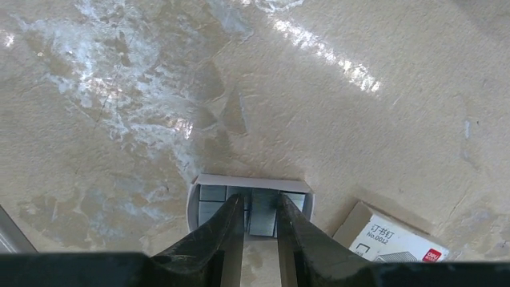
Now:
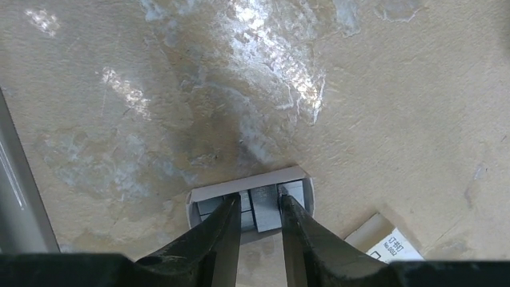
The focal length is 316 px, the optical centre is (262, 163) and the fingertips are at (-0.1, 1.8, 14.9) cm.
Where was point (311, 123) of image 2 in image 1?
[245, 133]
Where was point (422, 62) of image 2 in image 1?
[337, 36]
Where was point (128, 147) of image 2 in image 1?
[90, 199]
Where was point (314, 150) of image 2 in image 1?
[258, 157]
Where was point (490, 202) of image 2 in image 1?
[502, 157]
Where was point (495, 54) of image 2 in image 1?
out of view
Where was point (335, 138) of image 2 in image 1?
[275, 140]
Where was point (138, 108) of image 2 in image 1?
[85, 165]
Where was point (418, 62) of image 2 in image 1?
[332, 38]
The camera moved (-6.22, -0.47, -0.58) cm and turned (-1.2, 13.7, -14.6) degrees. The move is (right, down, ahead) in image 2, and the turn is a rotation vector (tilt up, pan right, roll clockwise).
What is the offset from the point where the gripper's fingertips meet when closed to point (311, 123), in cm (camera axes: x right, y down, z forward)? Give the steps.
Same point in image 1: (245, 133)
Lens distortion: small
With the camera's turn undone = (245, 133) rotated by (1.2, -13.7, 14.6) degrees = (177, 112)
Disparity in x = 177 - 311 = -134 px
Pixels from centre = 177 - 262 = -85 px
Depth = (focal length * move right - pixels from centre * move ahead) / disparity = (316 * (-6.22) - (-85) * (-0.58)) / (-134) = (-1965.52 - 49.3) / (-134) = -2014.82 / (-134) = 15.0 cm
Right of the camera = (x - centre x) * depth / focal length = (311 - 262) * 15.0 / 316 = 2.3 cm
Down from the camera = (y - centre y) * depth / focal length = (123 - 163) * 15.0 / 316 = -1.9 cm
From the fingertips = (right, down, depth) - fingertips = (2.3, -1.9, 15.0) - (-0.1, 1.8, 14.9) = (2.4, -3.7, 0.1) cm
Between the fingers? no
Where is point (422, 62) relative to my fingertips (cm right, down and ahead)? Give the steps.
Same point in image 1: (337, 36)
Lens distortion: small
With the camera's turn undone = (337, 36) rotated by (1.2, -13.7, 14.6) degrees = (290, 46)
Disparity in x = 290 - 422 = -132 px
Pixels from centre = 290 - 262 = 28 px
Depth = (focal length * move right - pixels from centre * move ahead) / disparity = (316 * (-6.22) - 28 * (-0.58)) / (-132) = (-1965.52 - (-16.24)) / (-132) = -1949.28 / (-132) = 14.8 cm
Right of the camera = (x - centre x) * depth / focal length = (422 - 262) * 14.8 / 316 = 7.5 cm
Down from the camera = (y - centre y) * depth / focal length = (62 - 163) * 14.8 / 316 = -4.7 cm
From the fingertips = (right, down, depth) - fingertips = (7.5, -4.7, 14.8) - (-0.1, 1.8, 14.9) = (7.6, -6.5, -0.1) cm
Between the fingers? no
